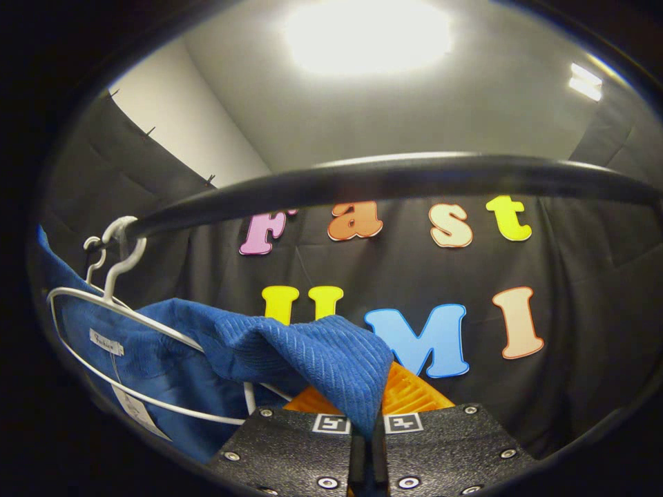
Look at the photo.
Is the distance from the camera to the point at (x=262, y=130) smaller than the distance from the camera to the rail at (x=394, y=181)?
No

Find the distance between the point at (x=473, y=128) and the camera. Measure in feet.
The depth is 5.4 ft.

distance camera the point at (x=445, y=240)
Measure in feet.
Somewhere near 2.4 ft.

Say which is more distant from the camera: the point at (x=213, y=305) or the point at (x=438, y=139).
The point at (x=438, y=139) is further.

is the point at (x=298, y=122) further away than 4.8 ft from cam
Yes

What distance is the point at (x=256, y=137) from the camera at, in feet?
I'd estimate 7.4 ft.

